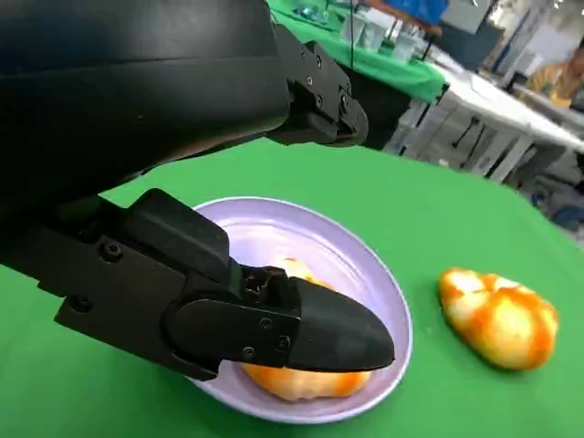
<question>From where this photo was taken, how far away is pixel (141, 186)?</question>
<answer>32.9 cm</answer>
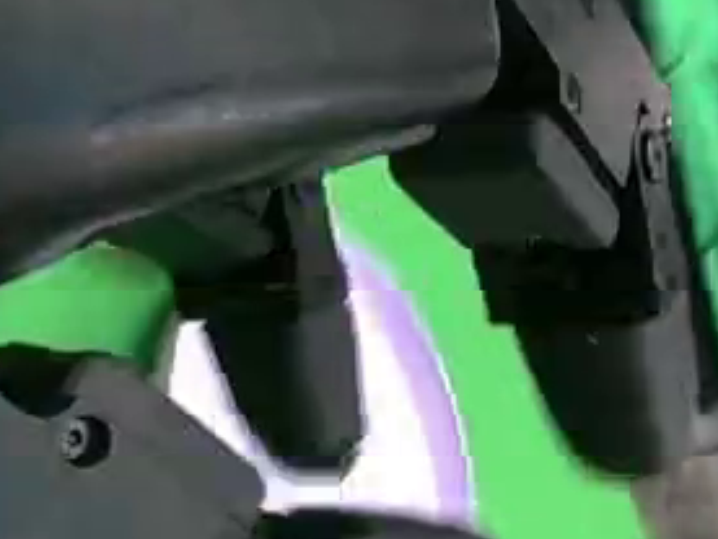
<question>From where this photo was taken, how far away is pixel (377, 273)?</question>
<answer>42.9 cm</answer>
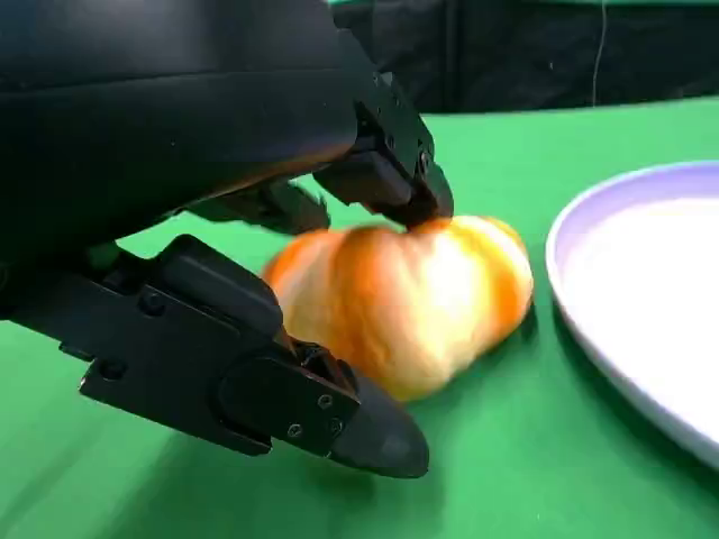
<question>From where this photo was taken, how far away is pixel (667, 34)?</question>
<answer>66.3 cm</answer>
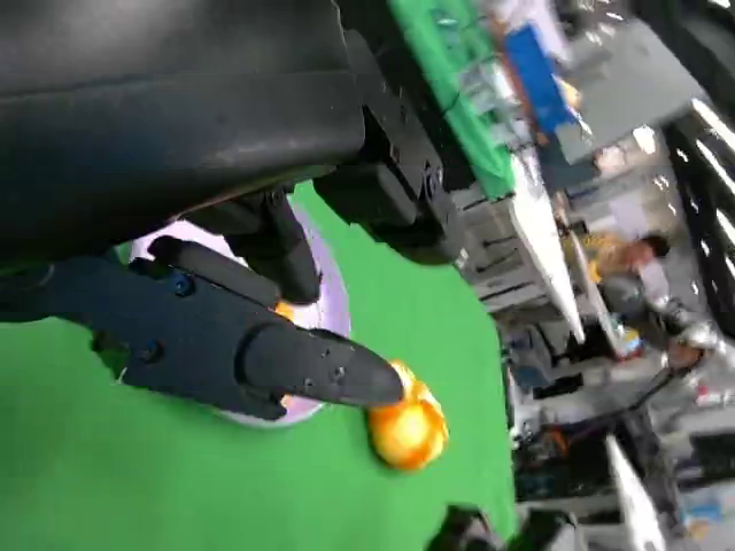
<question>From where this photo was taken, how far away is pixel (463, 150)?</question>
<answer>99.5 cm</answer>
